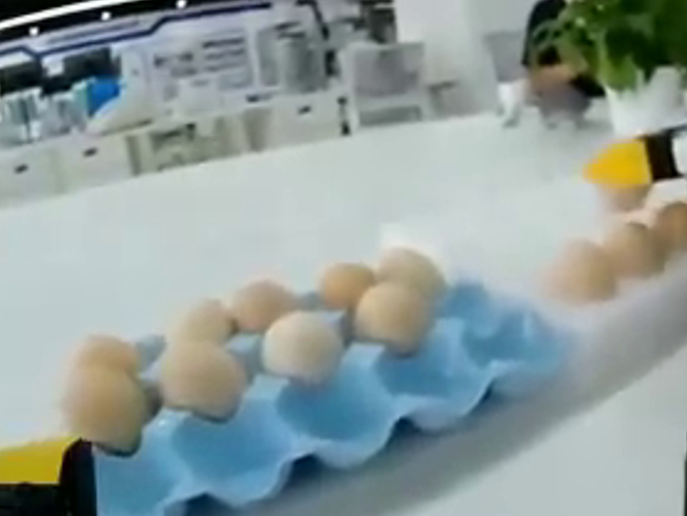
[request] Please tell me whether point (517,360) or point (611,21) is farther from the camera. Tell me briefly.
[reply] The farther one is point (611,21).
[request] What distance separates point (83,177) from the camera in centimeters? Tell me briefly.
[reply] Somewhere near 253.6 cm.
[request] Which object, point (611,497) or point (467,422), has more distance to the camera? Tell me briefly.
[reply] Point (467,422) is farther.
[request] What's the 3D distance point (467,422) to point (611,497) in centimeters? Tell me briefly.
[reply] approx 8.2 cm
